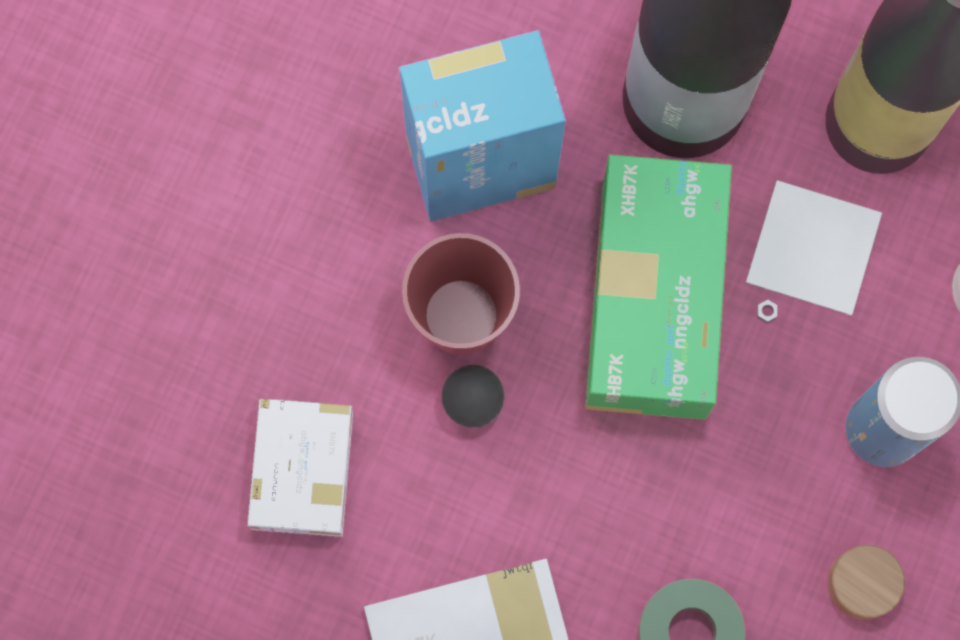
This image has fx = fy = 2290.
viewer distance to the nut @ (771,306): 1.58 metres
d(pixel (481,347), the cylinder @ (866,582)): 0.30 metres
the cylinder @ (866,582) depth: 1.52 metres
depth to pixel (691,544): 1.55 metres
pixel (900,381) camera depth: 1.43 metres
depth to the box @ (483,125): 1.43 metres
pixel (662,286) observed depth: 1.51 metres
